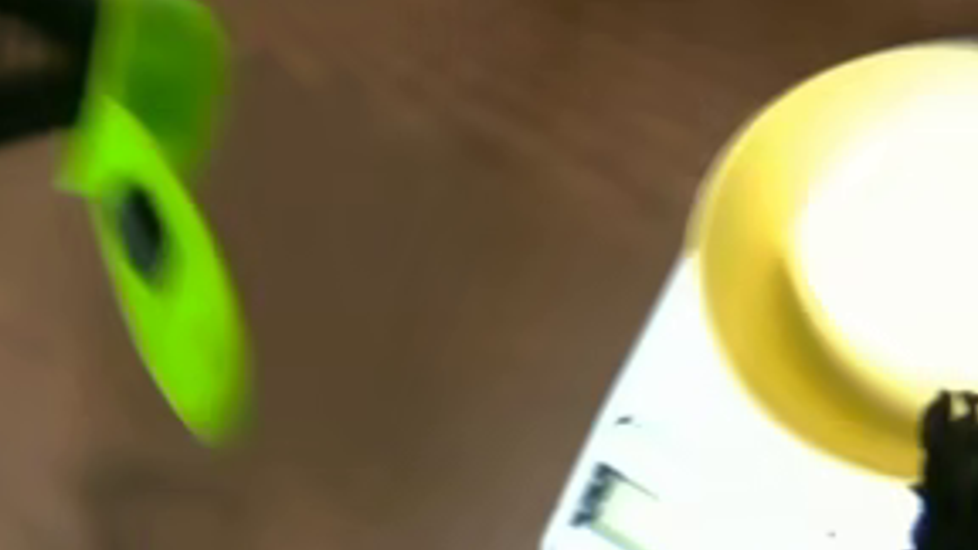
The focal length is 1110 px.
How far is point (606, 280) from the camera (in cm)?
41.5
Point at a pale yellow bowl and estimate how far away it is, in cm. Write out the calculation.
Pixel: (942, 225)
Opposite edges: (920, 45), (969, 387)
Size in pixels = √((969 − 920)² + (387 − 45)²) = 345 px
Actual size ≈ 9.6 cm
Depth = focal length × actual size / size in pixels = 1110 × 9.6 / 345 = 30.9 cm
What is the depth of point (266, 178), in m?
0.52
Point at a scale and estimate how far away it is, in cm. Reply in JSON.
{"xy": [725, 541], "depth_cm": 34.3}
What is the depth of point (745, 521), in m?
0.34
